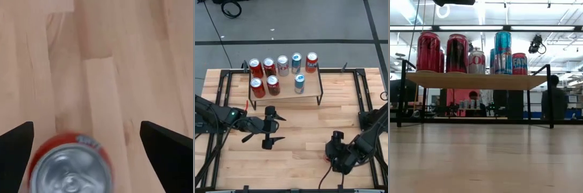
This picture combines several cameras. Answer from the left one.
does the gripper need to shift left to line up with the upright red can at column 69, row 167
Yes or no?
yes
